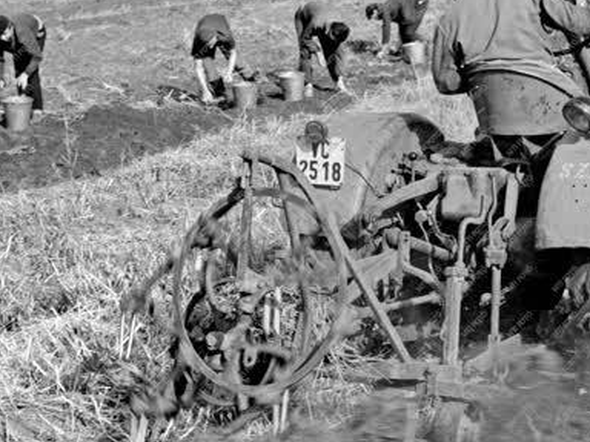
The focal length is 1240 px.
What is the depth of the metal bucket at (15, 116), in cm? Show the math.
Edge pixels: (16, 95), (16, 133)
Actual size ≈ 34.4 cm
Apparent size = 133 - 95 = 38 px
Distance = focal length · actual size / apparent size = 1240 · 34.4 / 38 = 1122.5 cm
